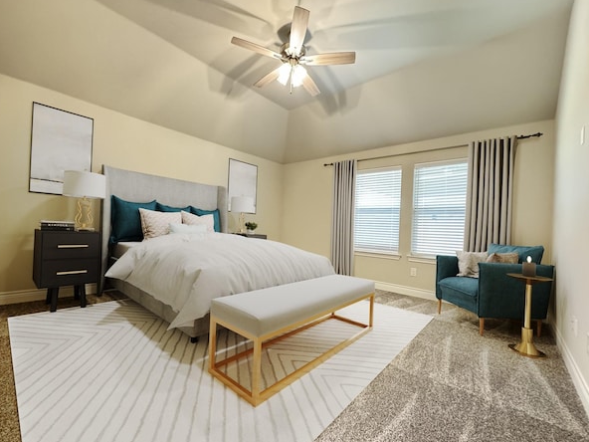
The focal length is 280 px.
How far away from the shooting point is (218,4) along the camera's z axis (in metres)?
2.64

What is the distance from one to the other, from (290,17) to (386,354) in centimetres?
324

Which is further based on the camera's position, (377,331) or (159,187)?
(159,187)

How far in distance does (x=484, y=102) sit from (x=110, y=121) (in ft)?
15.7

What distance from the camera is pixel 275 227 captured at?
6.04m

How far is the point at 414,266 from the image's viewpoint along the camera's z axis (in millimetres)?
4339

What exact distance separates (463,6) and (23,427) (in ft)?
13.9

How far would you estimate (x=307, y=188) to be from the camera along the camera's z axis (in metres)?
5.69

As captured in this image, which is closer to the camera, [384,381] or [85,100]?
[384,381]

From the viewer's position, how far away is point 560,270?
2.57 meters

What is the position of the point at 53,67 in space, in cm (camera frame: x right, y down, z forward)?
(-263, -167, 297)

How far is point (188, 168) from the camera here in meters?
4.51

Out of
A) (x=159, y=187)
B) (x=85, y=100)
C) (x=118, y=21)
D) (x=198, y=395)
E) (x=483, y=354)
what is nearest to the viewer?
(x=198, y=395)

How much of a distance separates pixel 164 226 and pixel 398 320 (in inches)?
120

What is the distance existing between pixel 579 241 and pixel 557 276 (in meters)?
0.90

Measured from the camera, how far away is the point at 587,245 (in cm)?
182

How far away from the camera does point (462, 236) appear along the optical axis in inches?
157

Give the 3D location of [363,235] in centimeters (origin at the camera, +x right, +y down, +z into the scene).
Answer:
(123, 26, 498)

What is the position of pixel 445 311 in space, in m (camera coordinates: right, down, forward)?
(1.85, 1.11, 3.42)

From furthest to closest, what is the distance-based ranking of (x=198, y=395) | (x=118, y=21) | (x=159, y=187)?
(x=159, y=187), (x=118, y=21), (x=198, y=395)

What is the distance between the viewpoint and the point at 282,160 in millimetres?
5989

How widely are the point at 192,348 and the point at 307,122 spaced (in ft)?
13.7
